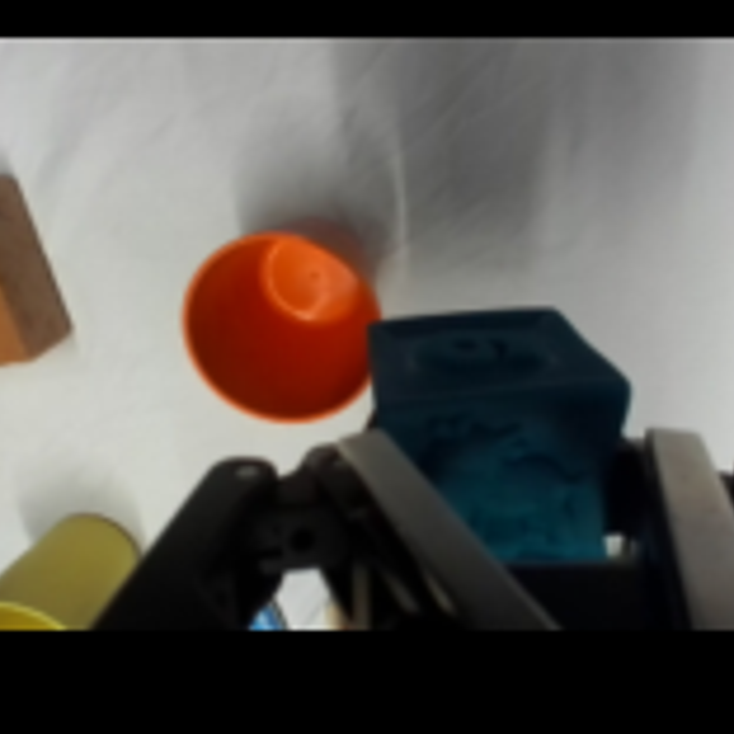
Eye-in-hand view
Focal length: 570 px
- farther from camera: the blue cube at column 501, row 425 or the orange cup at column 284, row 327?
- The orange cup
- Pick the nearer of the point at column 406, row 72 and the point at column 91, row 501.
- The point at column 406, row 72
- In this picture, how far from the camera is the point at column 477, row 421?
- 12.2 centimetres
- The point at column 717, row 82 — depth?
- 23.7 centimetres
- Depth ordering question: the point at column 124, row 458 in front of the point at column 185, row 87 relative to the camera?
- Nope
- what depth is the point at column 491, row 411 at
- 12.1 centimetres
- Measure the blue cube at column 501, row 425 to the point at column 477, row 421, straight line.
- 0.5 centimetres
